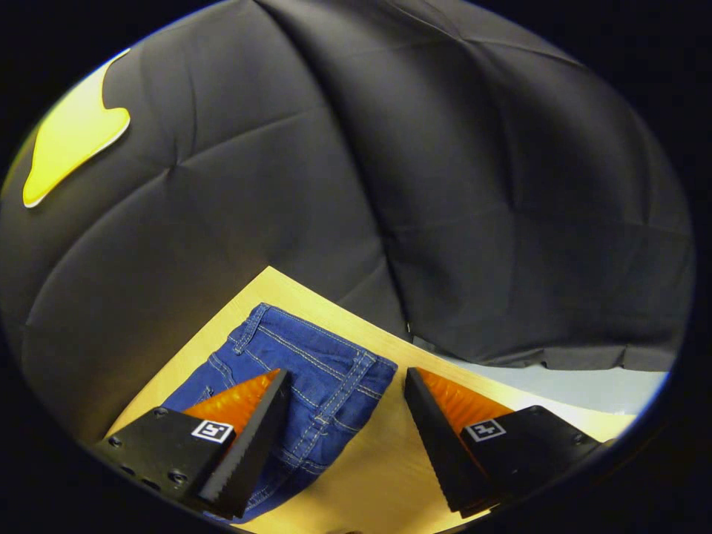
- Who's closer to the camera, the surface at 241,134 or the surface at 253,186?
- The surface at 241,134.
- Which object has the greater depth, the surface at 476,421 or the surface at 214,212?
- The surface at 214,212.
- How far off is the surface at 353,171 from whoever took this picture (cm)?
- Approximately 39cm.
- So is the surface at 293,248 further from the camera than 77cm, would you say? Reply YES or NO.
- NO.
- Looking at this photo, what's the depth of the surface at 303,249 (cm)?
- Approximately 36cm.
